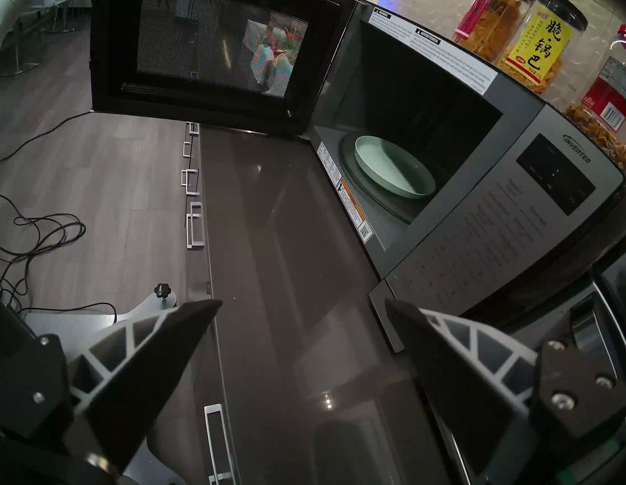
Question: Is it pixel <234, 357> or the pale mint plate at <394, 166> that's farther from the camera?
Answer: the pale mint plate at <394, 166>

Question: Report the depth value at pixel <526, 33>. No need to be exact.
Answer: ~31cm

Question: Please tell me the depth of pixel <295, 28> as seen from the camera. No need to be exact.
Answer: ~42cm

